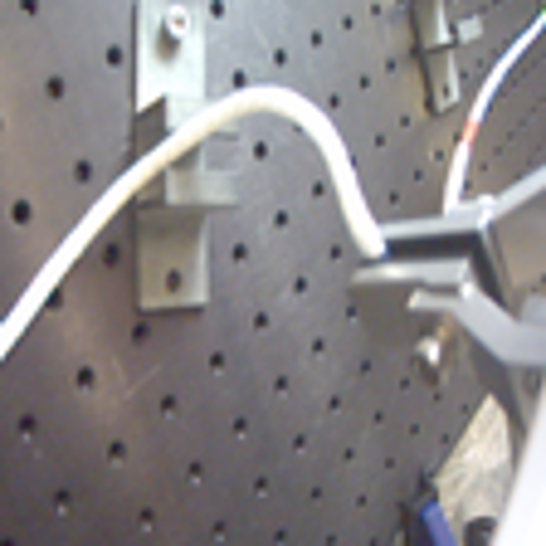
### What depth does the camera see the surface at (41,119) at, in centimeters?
15.9

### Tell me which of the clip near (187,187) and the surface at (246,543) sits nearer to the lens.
clip near (187,187)

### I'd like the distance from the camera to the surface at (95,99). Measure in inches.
6.7

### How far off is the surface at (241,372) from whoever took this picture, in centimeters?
21.1

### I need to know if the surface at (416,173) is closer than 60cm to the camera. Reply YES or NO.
YES

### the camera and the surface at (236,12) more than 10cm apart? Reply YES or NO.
YES

